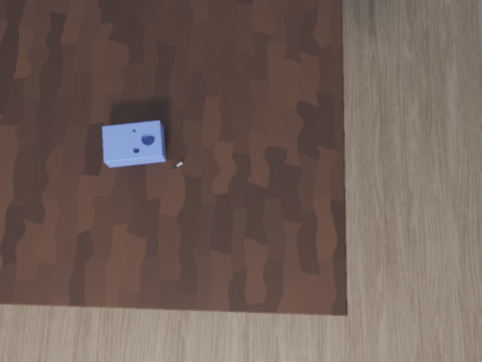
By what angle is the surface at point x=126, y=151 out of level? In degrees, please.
0 degrees
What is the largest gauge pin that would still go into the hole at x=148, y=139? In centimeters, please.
1.8 cm
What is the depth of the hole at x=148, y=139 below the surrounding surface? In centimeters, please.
1.3 cm
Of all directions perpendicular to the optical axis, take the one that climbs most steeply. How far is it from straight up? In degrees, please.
78 degrees
